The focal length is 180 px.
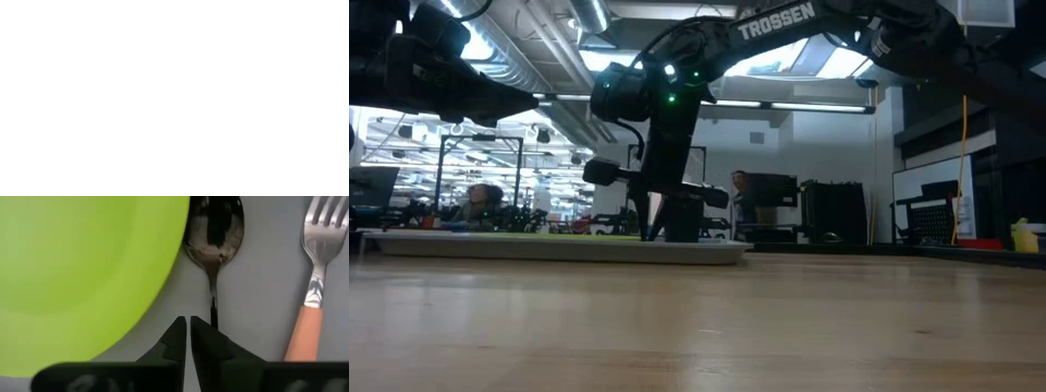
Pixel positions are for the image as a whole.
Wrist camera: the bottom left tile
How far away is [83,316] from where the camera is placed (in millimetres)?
129

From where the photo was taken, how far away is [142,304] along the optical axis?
0.355ft

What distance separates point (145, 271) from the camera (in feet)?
0.37

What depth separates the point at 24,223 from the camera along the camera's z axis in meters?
0.14

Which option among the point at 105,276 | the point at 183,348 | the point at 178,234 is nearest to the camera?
the point at 183,348

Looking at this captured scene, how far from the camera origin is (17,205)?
14.1cm

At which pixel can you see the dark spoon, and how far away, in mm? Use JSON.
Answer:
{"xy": [214, 234], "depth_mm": 114}

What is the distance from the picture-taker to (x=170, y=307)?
0.13 meters

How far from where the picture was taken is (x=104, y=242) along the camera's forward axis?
129 millimetres

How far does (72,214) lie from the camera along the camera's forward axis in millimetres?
134

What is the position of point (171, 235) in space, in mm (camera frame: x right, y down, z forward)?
(-2, -36, 107)

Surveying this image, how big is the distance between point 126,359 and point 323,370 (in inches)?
4.93

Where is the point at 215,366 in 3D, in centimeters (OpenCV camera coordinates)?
(1.5, 2.7, 6.6)

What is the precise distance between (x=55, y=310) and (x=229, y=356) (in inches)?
5.37

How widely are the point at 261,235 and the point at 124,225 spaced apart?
93mm

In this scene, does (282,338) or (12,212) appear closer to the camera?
(282,338)

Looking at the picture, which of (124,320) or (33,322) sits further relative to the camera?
(33,322)

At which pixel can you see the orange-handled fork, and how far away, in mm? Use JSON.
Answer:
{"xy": [315, 288], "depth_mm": 107}

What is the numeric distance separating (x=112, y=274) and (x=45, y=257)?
6.5 centimetres
